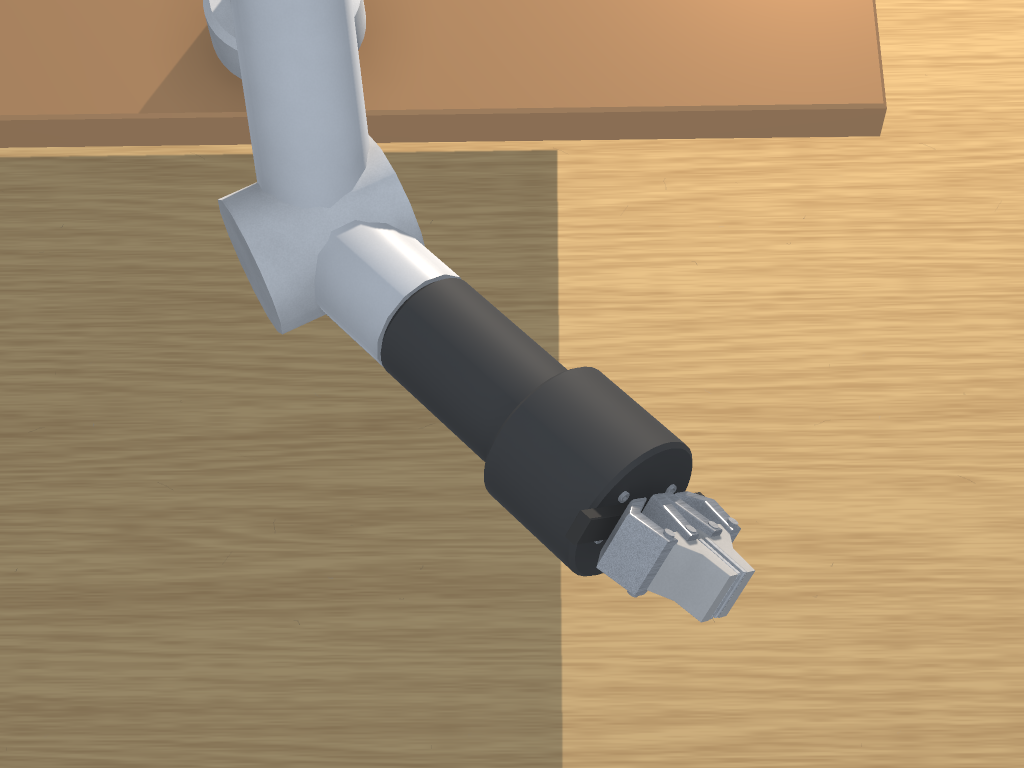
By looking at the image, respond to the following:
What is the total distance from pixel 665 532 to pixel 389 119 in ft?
1.32

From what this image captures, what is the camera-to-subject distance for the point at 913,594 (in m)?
1.62

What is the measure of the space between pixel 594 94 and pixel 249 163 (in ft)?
2.85

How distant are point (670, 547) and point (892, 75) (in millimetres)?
1258

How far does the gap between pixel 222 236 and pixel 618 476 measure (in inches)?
45.12

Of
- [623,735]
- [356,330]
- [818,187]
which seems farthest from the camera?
[818,187]

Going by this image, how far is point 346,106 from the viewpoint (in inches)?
31.73

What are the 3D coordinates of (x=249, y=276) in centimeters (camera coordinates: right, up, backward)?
(-11.9, 4.9, -86.1)

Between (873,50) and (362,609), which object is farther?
(362,609)

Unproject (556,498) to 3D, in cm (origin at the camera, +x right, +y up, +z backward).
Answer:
(1.7, -4.4, -73.3)

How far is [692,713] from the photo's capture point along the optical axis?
5.186 ft

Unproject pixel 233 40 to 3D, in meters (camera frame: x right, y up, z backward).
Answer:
(-0.149, 0.184, -1.017)

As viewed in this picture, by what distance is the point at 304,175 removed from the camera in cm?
80.9

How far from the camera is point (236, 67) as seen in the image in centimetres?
103.4

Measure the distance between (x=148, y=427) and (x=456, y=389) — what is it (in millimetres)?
996

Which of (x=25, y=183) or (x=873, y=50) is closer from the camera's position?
(x=873, y=50)

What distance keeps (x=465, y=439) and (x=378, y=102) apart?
31.7 cm

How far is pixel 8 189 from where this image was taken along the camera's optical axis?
1844 mm

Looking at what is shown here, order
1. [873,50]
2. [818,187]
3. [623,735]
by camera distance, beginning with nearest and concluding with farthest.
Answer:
1. [873,50]
2. [623,735]
3. [818,187]

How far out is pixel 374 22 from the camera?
41.82 inches

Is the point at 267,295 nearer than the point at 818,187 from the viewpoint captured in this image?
Yes

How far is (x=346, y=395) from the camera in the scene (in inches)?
68.05

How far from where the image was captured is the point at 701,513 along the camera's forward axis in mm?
760
